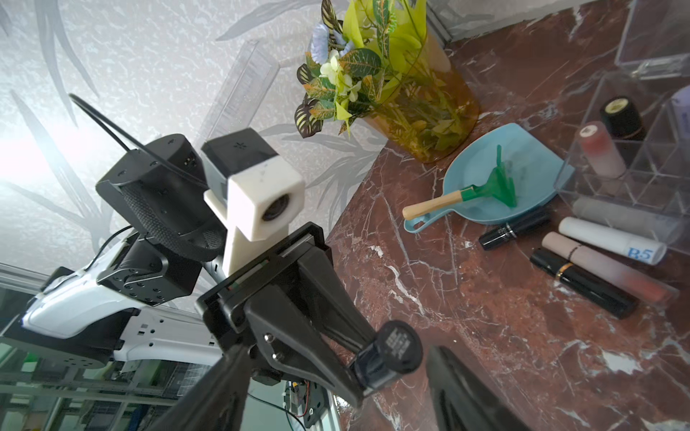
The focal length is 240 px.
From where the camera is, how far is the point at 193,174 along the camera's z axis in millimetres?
181

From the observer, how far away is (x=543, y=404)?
226mm

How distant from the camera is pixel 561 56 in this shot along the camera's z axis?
0.349 metres

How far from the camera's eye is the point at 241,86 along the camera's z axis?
57.2cm

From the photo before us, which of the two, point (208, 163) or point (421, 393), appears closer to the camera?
point (208, 163)

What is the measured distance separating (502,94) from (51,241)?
1.018m

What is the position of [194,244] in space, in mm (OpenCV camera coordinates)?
(-116, 21, 198)

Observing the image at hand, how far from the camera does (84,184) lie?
567 millimetres

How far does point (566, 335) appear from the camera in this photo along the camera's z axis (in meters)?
0.233

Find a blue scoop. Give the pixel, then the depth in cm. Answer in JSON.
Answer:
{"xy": [522, 160], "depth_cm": 33.1}

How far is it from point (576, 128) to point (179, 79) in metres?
0.716

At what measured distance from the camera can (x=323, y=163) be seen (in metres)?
0.705

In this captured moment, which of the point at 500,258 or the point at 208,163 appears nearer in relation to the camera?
the point at 208,163

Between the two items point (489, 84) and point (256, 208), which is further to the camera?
point (489, 84)

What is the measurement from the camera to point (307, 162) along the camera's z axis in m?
0.690

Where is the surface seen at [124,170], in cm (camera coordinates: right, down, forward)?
(-15.5, -3.2, 17.7)

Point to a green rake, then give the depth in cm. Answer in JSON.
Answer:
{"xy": [496, 182], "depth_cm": 33.9}

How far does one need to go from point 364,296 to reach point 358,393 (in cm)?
36.6

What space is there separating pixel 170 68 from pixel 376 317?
649 mm
